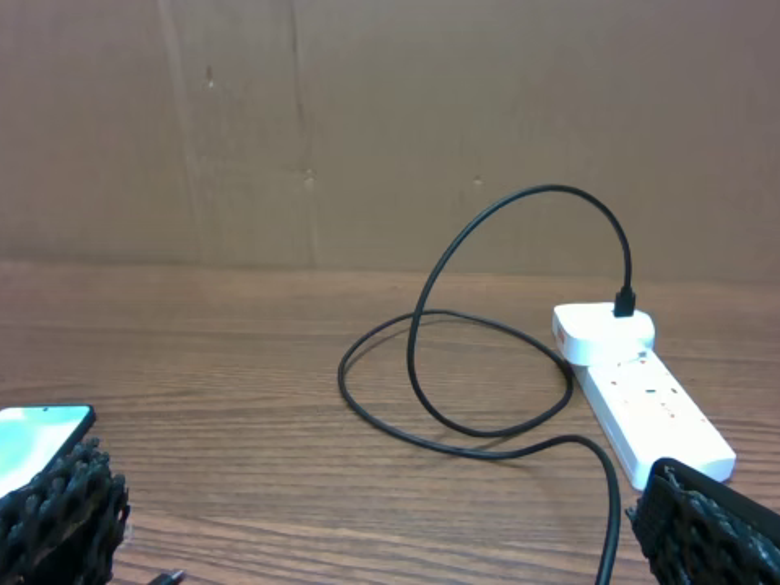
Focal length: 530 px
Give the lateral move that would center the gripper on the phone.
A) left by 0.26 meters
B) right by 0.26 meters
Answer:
A) left by 0.26 meters
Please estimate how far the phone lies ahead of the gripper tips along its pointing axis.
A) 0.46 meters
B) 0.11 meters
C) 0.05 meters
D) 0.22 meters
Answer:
D) 0.22 meters
